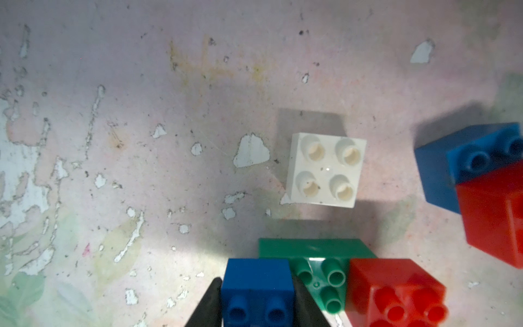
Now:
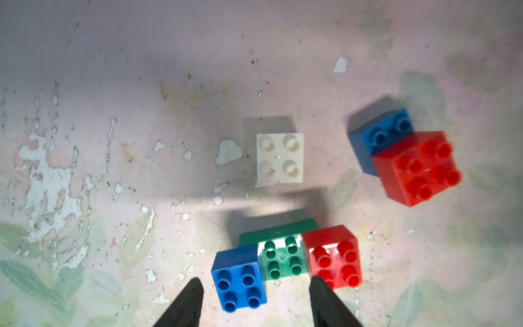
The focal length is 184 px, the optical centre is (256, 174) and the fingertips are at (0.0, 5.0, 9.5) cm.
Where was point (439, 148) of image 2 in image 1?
out of view
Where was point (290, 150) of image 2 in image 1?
[345, 161]
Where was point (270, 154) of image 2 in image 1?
[316, 164]
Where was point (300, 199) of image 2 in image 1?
[337, 225]
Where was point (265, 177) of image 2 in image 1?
[304, 195]
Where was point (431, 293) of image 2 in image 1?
out of view
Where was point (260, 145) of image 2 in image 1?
[303, 150]
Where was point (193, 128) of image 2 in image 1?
[208, 113]
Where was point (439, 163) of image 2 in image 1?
out of view
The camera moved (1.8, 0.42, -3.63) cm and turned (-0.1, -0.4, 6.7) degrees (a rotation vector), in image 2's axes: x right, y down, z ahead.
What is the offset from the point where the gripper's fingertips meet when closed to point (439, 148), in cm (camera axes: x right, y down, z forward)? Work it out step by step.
Same point in image 1: out of view, so can't triangulate
Depth by eye ≈ 10.5 cm
Right of the camera = (x - centre x) · depth / focal length = (439 - 256) · 10.5 / 184 = 10.4 cm
Down from the camera = (y - centre y) · depth / focal length = (148 - 174) · 10.5 / 184 = -1.5 cm
From the fingertips = (right, down, depth) - fingertips = (10.4, -1.5, 10.5) - (0.0, 5.0, 9.5) = (10.4, -6.5, 1.0) cm
Would closing now pinch that exact spot? no
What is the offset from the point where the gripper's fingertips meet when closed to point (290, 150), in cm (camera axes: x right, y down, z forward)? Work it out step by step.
Same point in image 1: (345, 161)
Lens distortion: small
Without the rotation = (345, 161) rotated by (0.1, 0.4, -6.7) degrees = (344, 150)
Disparity in x = 344 - 290 = 54 px
Pixels from centre = 344 - 256 = 88 px
Depth = (focal length · move right - pixels from centre · move ahead) / disparity = (184 · 1.8 - 88 · (-3.63)) / 54 = (331.2 - (-319.44)) / 54 = 650.64 / 54 = 12.0 cm
Right of the camera = (x - centre x) · depth / focal length = (290 - 256) · 12.0 / 184 = 2.2 cm
Down from the camera = (y - centre y) · depth / focal length = (150 - 174) · 12.0 / 184 = -1.6 cm
From the fingertips = (right, down, depth) - fingertips = (2.2, -1.6, 12.0) - (0.0, 5.0, 9.5) = (2.2, -6.6, 2.5) cm
Would closing now pinch that exact spot? no
